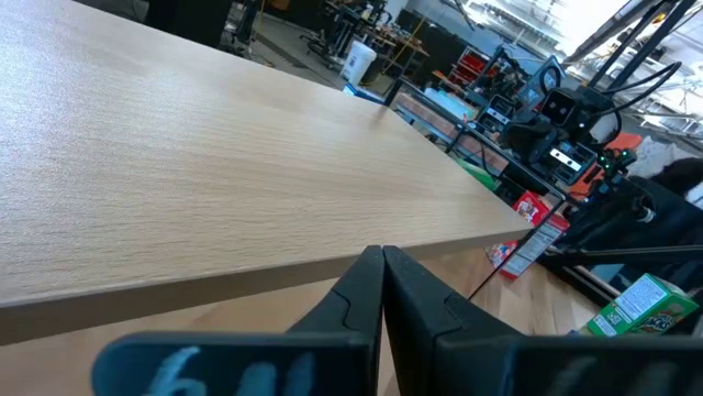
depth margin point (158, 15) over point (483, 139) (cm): 108.6
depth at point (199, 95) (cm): 17.5
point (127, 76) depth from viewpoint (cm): 15.4
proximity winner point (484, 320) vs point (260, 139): point (484, 320)
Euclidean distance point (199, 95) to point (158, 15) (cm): 339.8
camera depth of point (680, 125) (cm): 315.1
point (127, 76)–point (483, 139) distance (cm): 179.6
